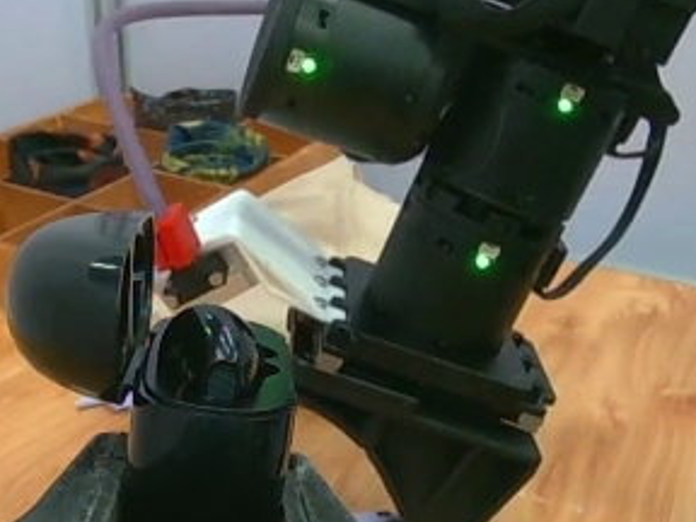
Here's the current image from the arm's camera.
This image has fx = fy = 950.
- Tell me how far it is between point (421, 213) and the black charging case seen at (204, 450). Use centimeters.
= 24.4
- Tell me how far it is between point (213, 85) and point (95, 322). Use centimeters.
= 85.2
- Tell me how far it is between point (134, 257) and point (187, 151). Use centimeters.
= 66.9
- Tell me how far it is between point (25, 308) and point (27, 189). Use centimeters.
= 63.3
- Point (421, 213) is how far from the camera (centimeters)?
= 34.5
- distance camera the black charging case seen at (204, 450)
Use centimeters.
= 10.8
